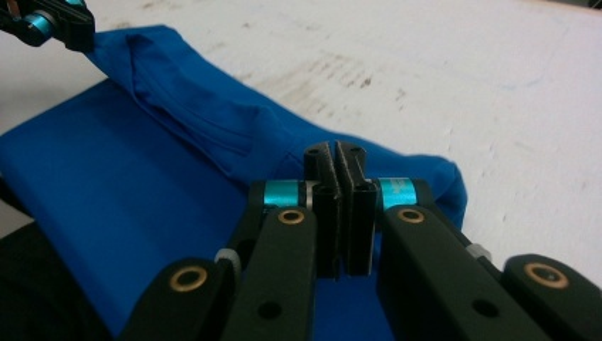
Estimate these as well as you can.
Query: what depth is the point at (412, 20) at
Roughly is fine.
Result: I'd estimate 353 millimetres.
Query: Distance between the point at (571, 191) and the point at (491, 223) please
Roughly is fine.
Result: That's roughly 61 millimetres.
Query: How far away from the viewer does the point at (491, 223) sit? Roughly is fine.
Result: About 175 millimetres.
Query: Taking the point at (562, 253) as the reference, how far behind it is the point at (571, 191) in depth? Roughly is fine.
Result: Roughly 26 millimetres.
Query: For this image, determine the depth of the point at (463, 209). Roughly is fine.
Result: Roughly 172 millimetres.
